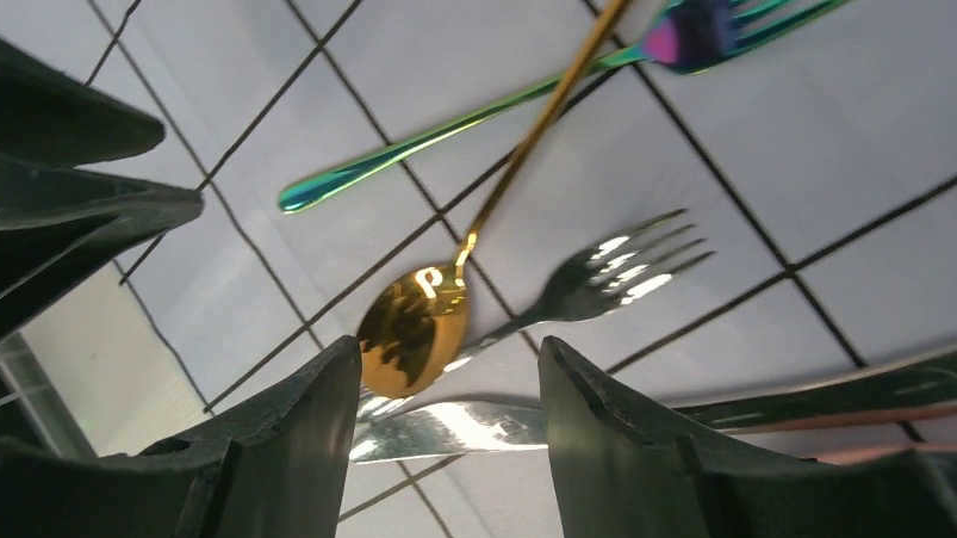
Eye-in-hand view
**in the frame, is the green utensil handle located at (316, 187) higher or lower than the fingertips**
In the frame, the green utensil handle located at (316, 187) appears higher than the fingertips.

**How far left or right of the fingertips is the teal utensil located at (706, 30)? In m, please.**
Maybe 0.075 m to the right.

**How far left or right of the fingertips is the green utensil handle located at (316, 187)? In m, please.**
Maybe 0.055 m to the left.

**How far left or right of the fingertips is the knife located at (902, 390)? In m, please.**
Maybe 0.130 m to the right.

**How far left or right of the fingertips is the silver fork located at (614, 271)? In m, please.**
Maybe 0.055 m to the right.

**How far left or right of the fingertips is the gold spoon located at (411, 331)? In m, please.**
Maybe 0.014 m to the left.

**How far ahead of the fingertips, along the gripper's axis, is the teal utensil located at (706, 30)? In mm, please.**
71 mm ahead.

